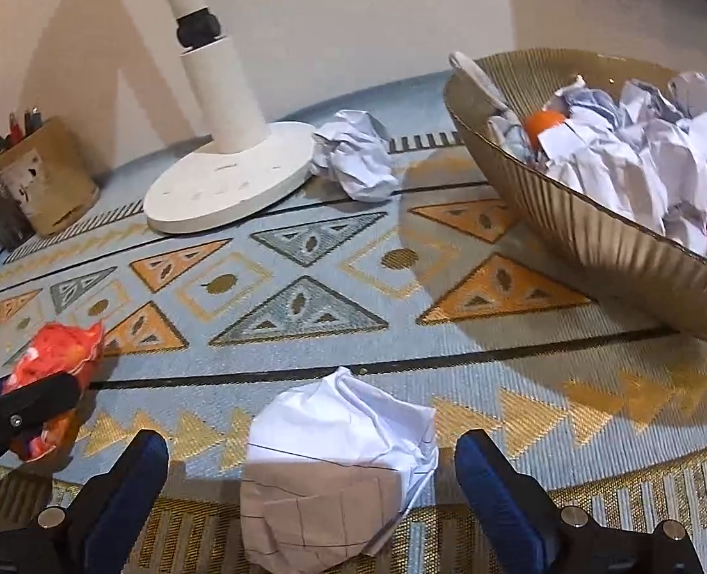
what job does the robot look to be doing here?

It looks like it's picking up crumpled paper, probably to put it in the bowl.

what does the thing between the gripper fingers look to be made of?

It looks like crumpled lined paper.

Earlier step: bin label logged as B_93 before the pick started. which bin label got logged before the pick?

The logged bin label was B_93.

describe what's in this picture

A gripper's view of a patterned tablecloth with crumpled paper, a shiny red-orange item at the left, a white stand with a round base, a pen holder and a ribbed bowl full of crumpled paper.

Which of these is closer to the viewer: the surface at x=604, y=298 or the crumpled white paper ball at x=336, y=474? Reply in plain English.

Comparing the surface at x=604, y=298 and the crumpled white paper ball at x=336, y=474, the smaller distance from the camera belongs to the crumpled white paper ball at x=336, y=474.

Which has more distance from the camera: the gold ribbed basket at x=624, y=257 or the surface at x=311, y=64? Reply in plain English.

In this photo, of the surface at x=311, y=64 and the gold ribbed basket at x=624, y=257, the more distant one is the surface at x=311, y=64.

how far the surface at x=369, y=82 from the gold ribbed basket at x=624, y=257
Roughly is fine. Reply in plain English.

The actual distance between the surface at x=369, y=82 and the gold ribbed basket at x=624, y=257 is close to 318 mm.

